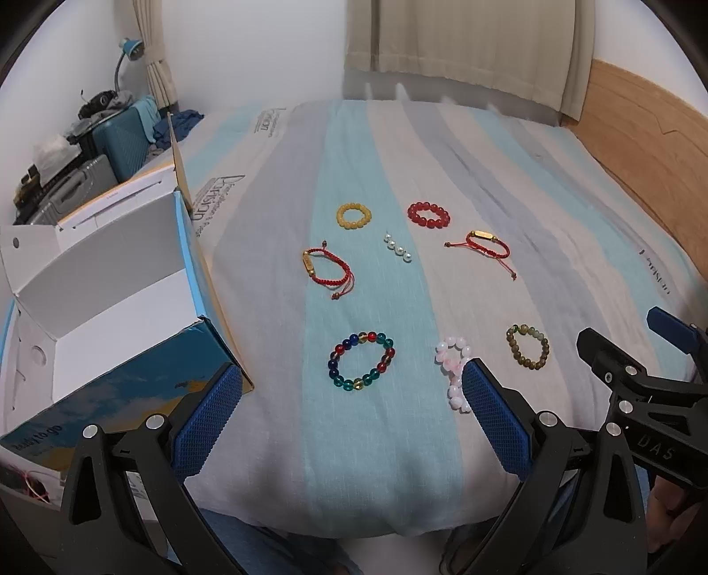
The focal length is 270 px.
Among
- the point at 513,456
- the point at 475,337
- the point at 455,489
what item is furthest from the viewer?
the point at 475,337

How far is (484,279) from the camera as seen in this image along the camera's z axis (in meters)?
0.330

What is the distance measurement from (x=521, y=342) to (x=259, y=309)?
0.998 ft

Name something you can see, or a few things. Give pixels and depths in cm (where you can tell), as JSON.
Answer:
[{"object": "yellow bead bracelet", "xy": [353, 216]}, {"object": "open blue-and-white cardboard box", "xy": [102, 310]}, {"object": "short pearl string", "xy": [398, 249]}, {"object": "multicoloured glass bead bracelet", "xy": [360, 361]}, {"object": "striped bedspread", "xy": [375, 465], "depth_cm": 19.7}]

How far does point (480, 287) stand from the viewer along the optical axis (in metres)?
0.320

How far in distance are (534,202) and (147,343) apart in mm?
742

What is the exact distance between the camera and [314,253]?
36.1 centimetres

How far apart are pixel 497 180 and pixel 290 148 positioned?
54.6cm

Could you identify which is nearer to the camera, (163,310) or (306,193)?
(163,310)

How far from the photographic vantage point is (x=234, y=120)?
2.840ft

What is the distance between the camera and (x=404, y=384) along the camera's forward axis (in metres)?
0.246

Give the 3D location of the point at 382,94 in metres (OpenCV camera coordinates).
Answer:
(0.139, -0.888, 0.999)

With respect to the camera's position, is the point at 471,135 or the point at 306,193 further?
the point at 471,135

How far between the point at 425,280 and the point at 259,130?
2.739 feet

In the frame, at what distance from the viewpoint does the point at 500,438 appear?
0.071 m

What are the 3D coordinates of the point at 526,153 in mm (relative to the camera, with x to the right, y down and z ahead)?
(622, -490, 733)

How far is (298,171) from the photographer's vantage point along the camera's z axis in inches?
21.79

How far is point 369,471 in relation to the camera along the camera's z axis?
0.635 feet
